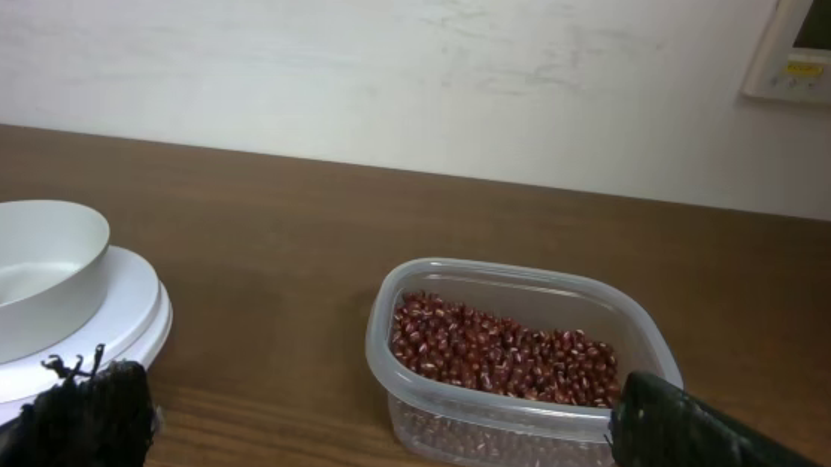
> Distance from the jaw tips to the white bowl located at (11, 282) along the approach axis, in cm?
19.5 centimetres.
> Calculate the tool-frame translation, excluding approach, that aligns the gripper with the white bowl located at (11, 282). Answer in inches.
9.9 inches to the left / 4.0 inches down.
